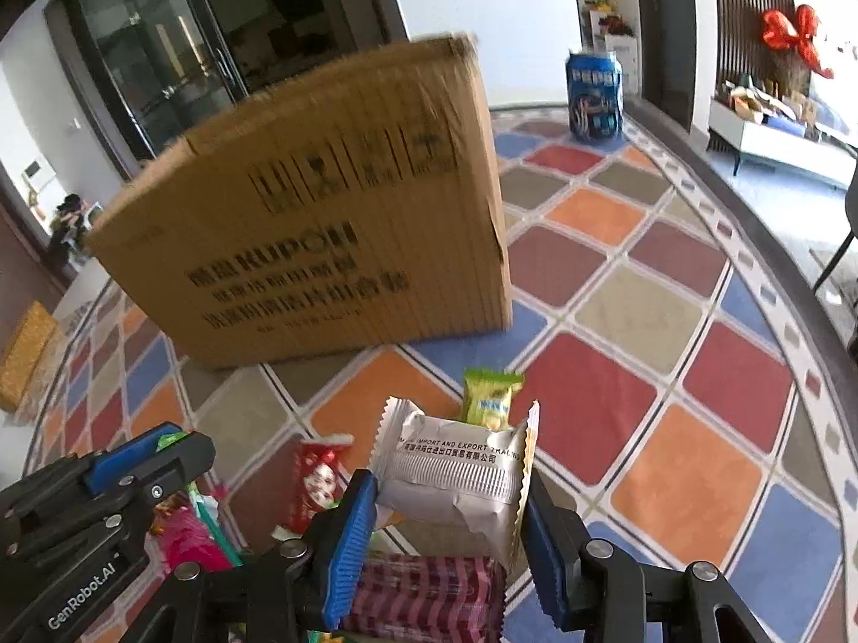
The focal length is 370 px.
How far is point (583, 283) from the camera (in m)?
0.23
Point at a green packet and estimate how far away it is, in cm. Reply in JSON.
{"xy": [488, 393], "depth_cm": 18.1}
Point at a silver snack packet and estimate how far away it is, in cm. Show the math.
Pixel: (438, 469)
Edge pixels: (370, 455), (528, 487)
Apparent size = sqrt((528 - 370)**2 + (487 - 455)**2) = 161 px
Real size ~ 4.8 cm
Distance = focal length * real size / apparent size = 370 * 4.8 / 161 = 11.0 cm
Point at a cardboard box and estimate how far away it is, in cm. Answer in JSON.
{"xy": [334, 213], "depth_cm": 14.0}
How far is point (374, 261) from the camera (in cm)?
16.5
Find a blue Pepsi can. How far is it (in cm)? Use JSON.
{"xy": [595, 96], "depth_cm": 28.4}
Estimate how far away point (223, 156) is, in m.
0.11
